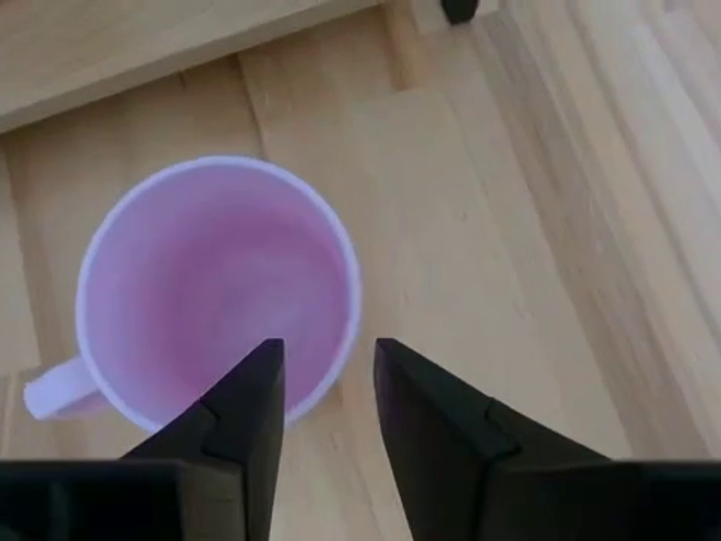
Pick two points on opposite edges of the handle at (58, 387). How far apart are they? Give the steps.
Actual size: about 1.7 cm
Endpoints: (49, 370), (72, 415)
Size in pixels = sqrt((72 - 49)^2 + (415 - 370)^2) = 51 px
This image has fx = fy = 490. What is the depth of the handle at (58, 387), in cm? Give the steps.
Depth = focal length * actual size / size in pixels = 490 * 1.7 / 51 = 16.3 cm
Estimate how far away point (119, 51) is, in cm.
21.9
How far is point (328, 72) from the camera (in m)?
0.251
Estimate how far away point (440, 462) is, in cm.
7.3
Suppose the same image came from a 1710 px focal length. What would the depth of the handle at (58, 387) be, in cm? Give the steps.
Depth = focal length * actual size / size in pixels = 1710 * 1.7 / 51 = 57.0 cm
